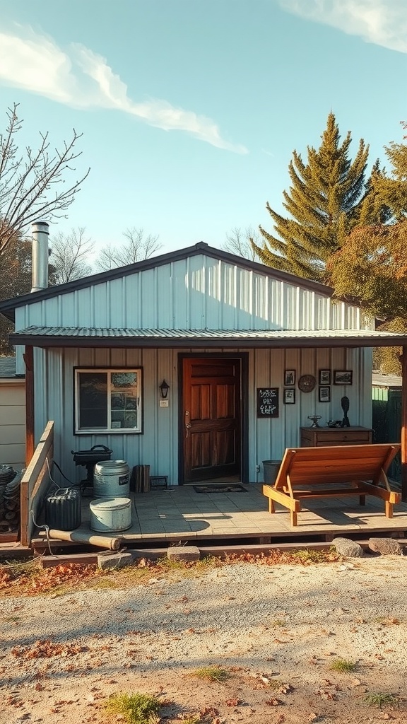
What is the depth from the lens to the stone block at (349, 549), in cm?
557.8
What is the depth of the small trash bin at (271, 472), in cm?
803.1
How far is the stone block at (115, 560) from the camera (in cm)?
518.0
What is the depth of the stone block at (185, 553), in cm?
533.2
